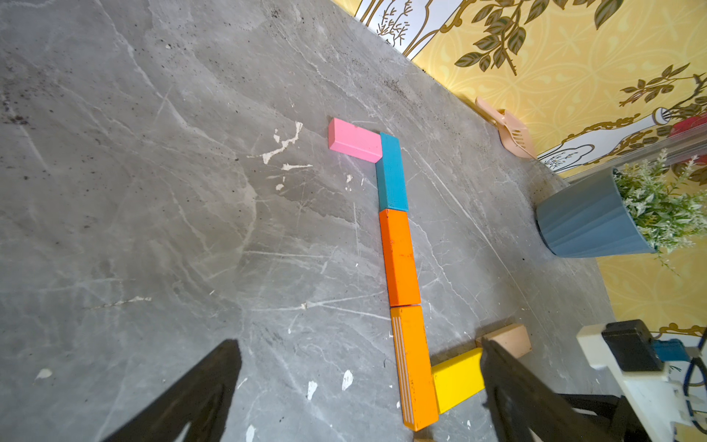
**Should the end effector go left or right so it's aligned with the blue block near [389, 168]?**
Right

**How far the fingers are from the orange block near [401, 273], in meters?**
About 0.149m

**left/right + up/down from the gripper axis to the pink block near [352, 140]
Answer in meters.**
0.003m left, 0.036m up

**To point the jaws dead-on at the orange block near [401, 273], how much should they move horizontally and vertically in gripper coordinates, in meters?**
0.044m right, 0.067m down

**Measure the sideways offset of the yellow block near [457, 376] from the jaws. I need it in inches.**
3.8in right

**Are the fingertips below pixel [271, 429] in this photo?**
No

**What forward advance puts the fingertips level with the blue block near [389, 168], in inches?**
About 8.1in

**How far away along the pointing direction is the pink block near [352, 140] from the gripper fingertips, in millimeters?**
About 200mm

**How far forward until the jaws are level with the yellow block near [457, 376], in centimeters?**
About 8.2cm

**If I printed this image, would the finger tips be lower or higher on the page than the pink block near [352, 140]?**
Lower

